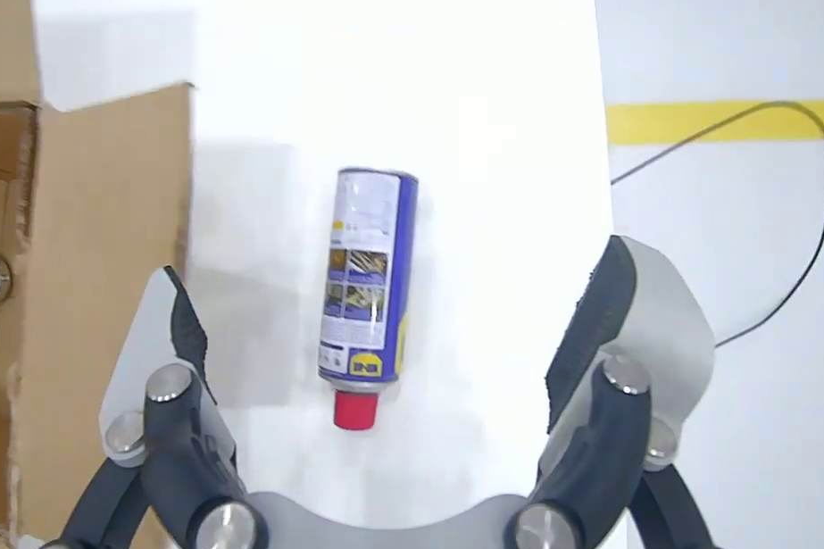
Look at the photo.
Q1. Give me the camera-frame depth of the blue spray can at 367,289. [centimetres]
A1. 31.2 cm

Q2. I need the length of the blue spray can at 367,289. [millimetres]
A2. 191 mm

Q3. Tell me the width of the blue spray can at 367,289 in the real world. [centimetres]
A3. 6.0 cm

